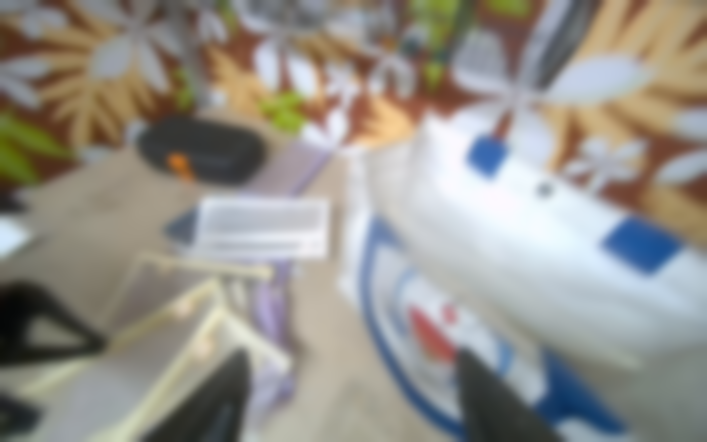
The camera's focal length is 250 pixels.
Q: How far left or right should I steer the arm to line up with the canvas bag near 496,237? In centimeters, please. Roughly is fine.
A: Maybe 17 cm right.
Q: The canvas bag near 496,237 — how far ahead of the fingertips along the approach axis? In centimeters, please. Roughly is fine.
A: The canvas bag near 496,237 is 19 cm ahead.
